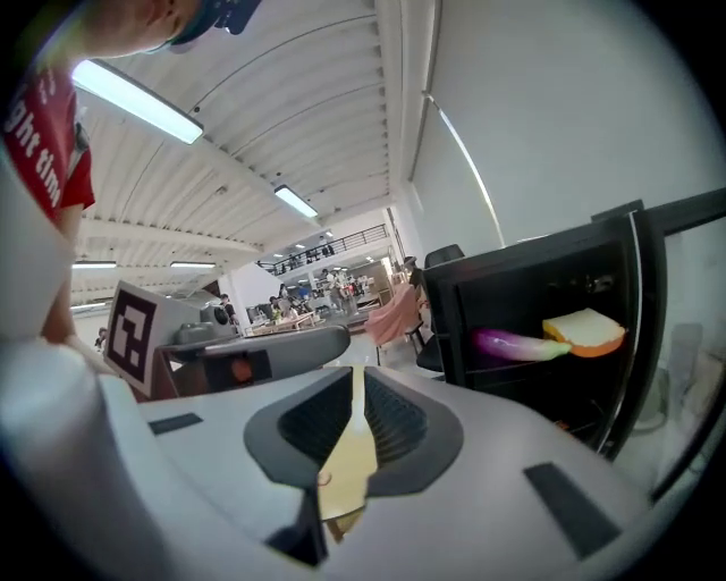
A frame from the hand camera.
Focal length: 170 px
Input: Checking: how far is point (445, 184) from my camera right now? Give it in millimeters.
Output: 1653 mm
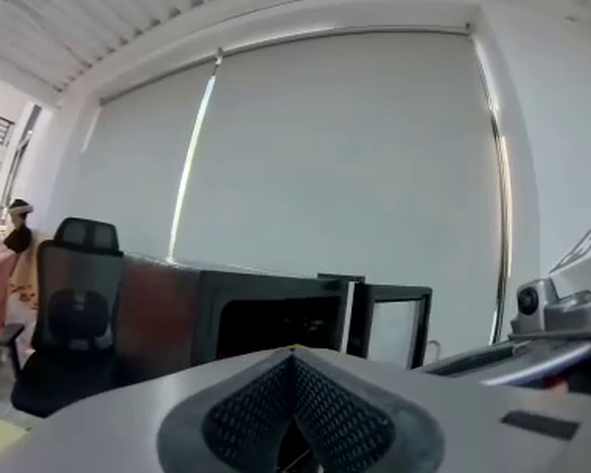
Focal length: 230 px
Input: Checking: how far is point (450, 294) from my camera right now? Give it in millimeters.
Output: 916 mm
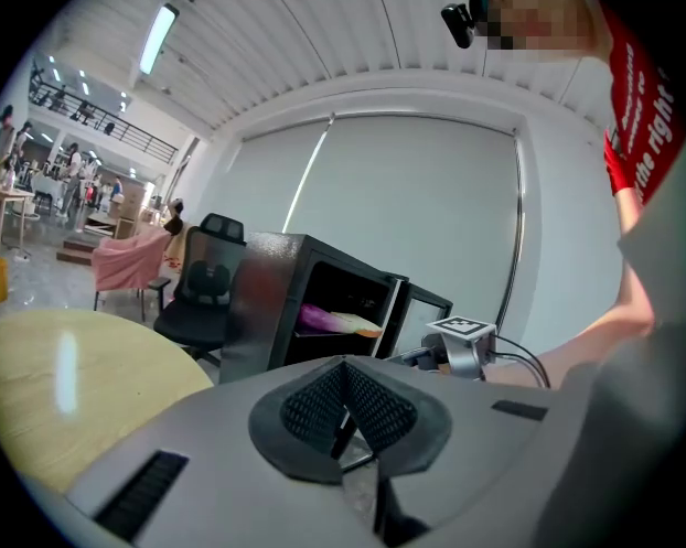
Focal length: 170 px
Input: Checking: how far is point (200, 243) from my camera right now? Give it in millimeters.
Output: 1028 mm
